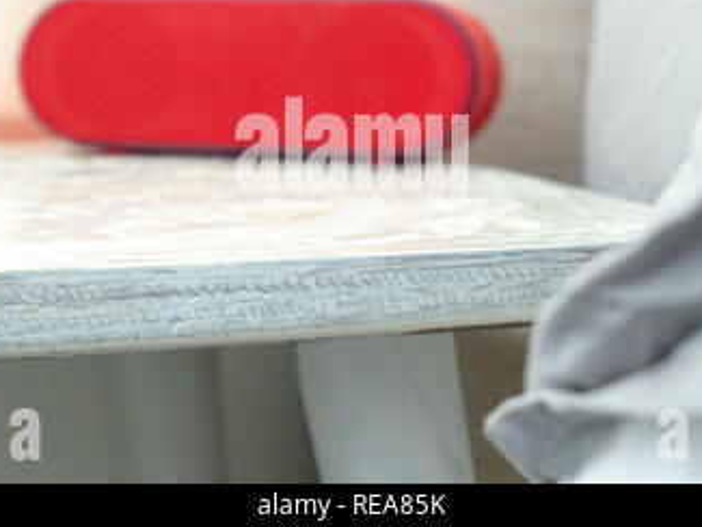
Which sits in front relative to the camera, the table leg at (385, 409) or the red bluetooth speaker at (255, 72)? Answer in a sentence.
Of the table leg at (385, 409) and the red bluetooth speaker at (255, 72), the camera is closer to the table leg.
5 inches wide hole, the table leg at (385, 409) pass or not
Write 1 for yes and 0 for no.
1
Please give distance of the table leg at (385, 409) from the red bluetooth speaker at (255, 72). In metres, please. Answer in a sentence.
A string stretched from the table leg at (385, 409) to the red bluetooth speaker at (255, 72) would measure 0.185 metres.
